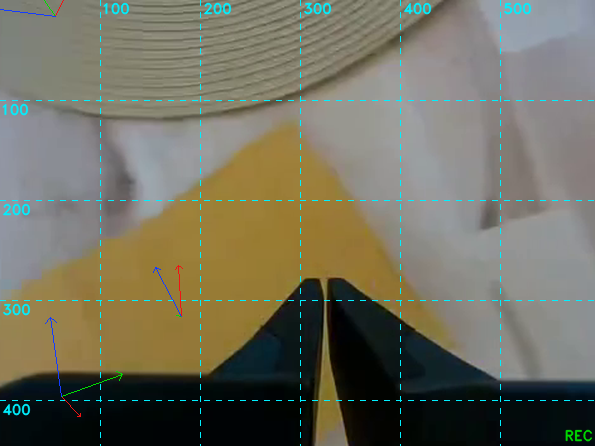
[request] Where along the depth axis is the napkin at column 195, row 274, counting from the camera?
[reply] ~7.2 inches
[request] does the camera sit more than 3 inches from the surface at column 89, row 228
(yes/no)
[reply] Yes
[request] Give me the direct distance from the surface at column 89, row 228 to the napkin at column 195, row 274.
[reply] ~2.4 inches
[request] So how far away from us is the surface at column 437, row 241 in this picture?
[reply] ~7.1 inches
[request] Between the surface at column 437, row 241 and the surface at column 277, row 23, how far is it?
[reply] ~5.3 inches
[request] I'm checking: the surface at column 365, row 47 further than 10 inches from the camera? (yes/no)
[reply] No
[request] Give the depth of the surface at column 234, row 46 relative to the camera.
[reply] ~8.3 inches
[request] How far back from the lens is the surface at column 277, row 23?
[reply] ~8.3 inches
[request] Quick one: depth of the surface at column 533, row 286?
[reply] ~6.7 inches
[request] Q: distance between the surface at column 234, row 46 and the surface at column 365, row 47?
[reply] ~2.6 inches
